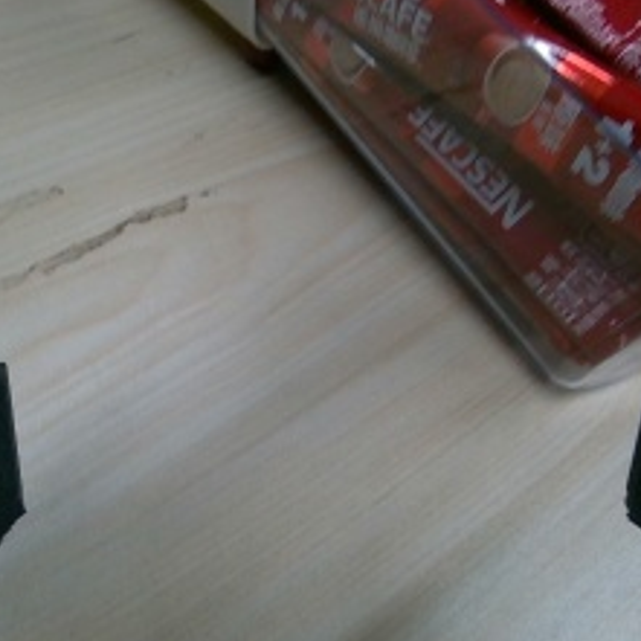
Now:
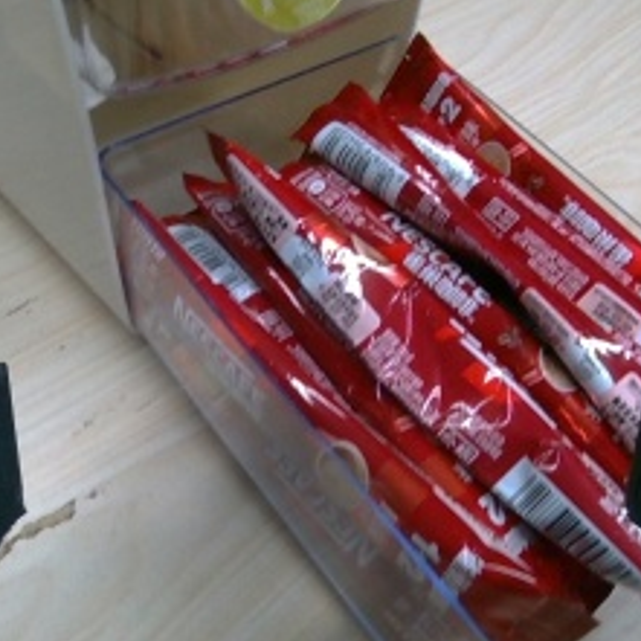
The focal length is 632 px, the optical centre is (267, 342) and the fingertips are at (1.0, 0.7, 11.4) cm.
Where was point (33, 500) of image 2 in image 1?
[141, 194]
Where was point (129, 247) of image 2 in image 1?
out of view
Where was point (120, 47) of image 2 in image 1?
out of view
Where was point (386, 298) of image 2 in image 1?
out of view
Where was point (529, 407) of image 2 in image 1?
out of view
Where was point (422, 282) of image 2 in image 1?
out of view
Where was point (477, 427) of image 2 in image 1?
out of view
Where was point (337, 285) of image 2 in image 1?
out of view
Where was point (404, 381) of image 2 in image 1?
[583, 6]
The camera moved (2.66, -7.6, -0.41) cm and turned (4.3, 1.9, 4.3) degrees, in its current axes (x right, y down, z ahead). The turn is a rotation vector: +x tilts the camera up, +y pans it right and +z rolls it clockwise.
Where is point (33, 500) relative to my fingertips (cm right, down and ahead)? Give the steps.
Same point in image 1: (141, 194)
Lens distortion: small
With the camera's turn undone = (141, 194) rotated by (-4.3, -1.9, -4.3) degrees = (112, 253)
Shift in y = 253 − 500 = -247 px
Pixels from centre = 253 − 342 = -89 px
Depth = (focal length × move down − pixels from centre × move ahead) ÷ shift = (632 × (-7.6) − (-89) × (-0.41)) ÷ (-247) = (-4803.2 − 36.49) ÷ (-247) = -4839.69 ÷ (-247) = 19.6 cm
Right of the camera = (x − centre x) × depth ÷ focal length = (33 − 267) × 19.6 ÷ 632 = -7.3 cm
Down from the camera = (y − centre y) × depth ÷ focal length = (500 − 342) × 19.6 ÷ 632 = 4.9 cm
From the fingertips = (right, down, depth) − fingertips = (-7.3, 4.9, 19.6) − (1.0, 0.7, 11.4) = (-8.3, 4.2, 8.2) cm
Between the fingers? no
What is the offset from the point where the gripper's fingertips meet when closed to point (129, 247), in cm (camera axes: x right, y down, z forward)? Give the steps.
Same point in image 1: out of view, so can't triangulate
Depth by eye ≈ 17.3 cm
Right of the camera = (x − centre x) × depth ÷ focal length = (129 − 267) × 17.3 ÷ 632 = -3.8 cm
Down from the camera = (y − centre y) × depth ÷ focal length = (247 − 342) × 17.3 ÷ 632 = -2.6 cm
From the fingertips = (right, down, depth) − fingertips = (-3.8, -2.6, 17.3) − (1.0, 0.7, 11.4) = (-4.8, -3.3, 5.9) cm
Between the fingers? no
